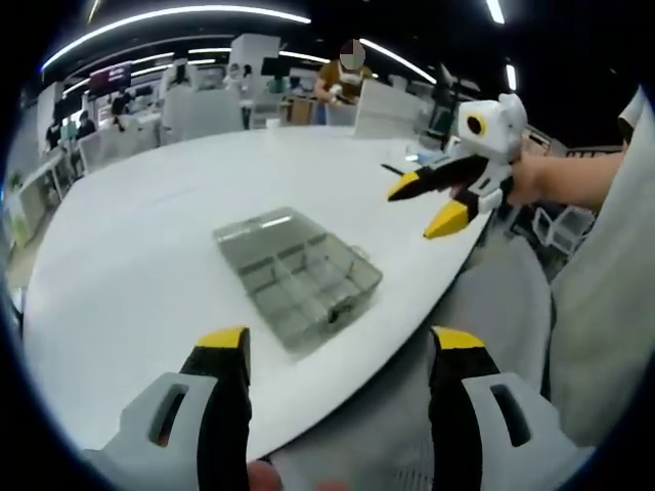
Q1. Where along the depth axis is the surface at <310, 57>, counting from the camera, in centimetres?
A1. 355.7 centimetres.

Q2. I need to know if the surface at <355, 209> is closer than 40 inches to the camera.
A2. Yes.

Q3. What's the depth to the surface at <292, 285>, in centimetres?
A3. 27.4 centimetres.

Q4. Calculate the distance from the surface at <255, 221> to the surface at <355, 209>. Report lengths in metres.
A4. 0.243 metres.

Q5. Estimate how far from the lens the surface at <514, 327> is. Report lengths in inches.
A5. 6.6 inches.

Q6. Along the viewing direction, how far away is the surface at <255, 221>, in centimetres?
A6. 37.4 centimetres.

